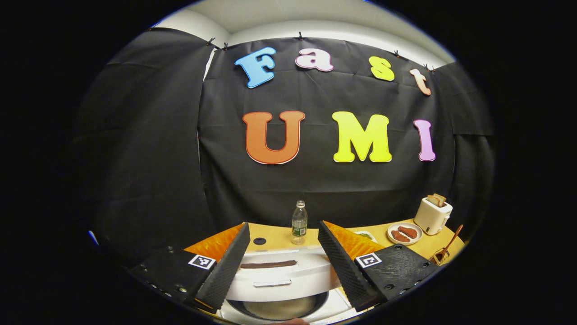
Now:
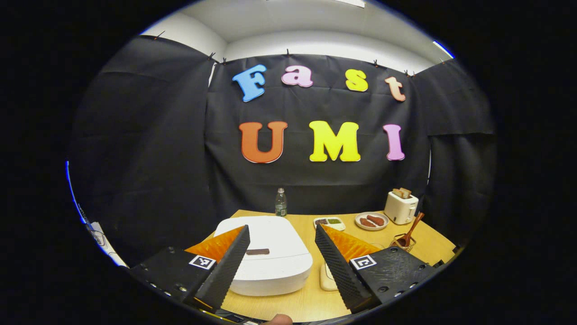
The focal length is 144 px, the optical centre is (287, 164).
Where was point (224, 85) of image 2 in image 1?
[225, 71]
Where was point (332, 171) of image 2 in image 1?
[359, 174]
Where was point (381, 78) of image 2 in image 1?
[405, 69]
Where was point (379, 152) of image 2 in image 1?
[410, 151]
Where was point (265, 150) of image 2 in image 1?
[277, 147]
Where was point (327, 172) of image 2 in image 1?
[354, 175]
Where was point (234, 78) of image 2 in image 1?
[237, 62]
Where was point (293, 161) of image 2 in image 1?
[312, 162]
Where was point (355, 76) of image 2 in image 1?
[380, 63]
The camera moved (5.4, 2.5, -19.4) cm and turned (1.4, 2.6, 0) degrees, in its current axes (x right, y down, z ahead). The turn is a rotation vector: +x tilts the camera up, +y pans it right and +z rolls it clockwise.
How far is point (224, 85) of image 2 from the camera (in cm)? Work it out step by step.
In image 1: (225, 71)
Lens distortion: too large to triangulate
Estimated depth ≈ 81.2 cm
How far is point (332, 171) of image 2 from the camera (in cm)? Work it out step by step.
In image 1: (359, 174)
Lens distortion: too large to triangulate
Estimated depth ≈ 84.7 cm
